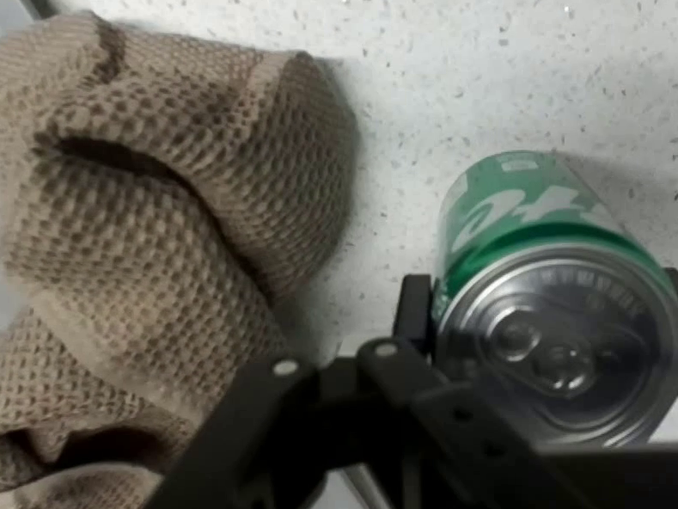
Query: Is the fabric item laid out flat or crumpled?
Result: The fabric item is crumpled.
Query: Please compute the straight-line distance between the green soda can at [521, 204] and the surface at [40, 471]. Use centimeters. Use a full sentence.
Result: A string stretched from the green soda can at [521, 204] to the surface at [40, 471] would measure 20.4cm.
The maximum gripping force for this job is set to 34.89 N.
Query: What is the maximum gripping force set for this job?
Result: The maximum gripping force is set to 34.89 N.
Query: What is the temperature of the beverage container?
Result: Cannot be determined from the photo.
Query: depth from camera for the surface at [640, 56]
Use centimeters. Use a full sentence.
Result: Seen from the camera, the surface at [640, 56] lies at a depth of 20.7cm.
Query: Distance of the green soda can at [521, 204] from the lens? Use centimeters. Use a full sentence.
Result: The green soda can at [521, 204] lies at roughly 15.3cm from the camera.
Query: Depth of the surface at [178, 209] from the viewer? Use centimeters. Use a full sentence.
Result: The surface at [178, 209] is at a depth of 19.9cm.
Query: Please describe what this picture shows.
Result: A dark gripper is positioned around a green can with a silver top on a pale speckled surface, next to a crumpled brown textured cloth.
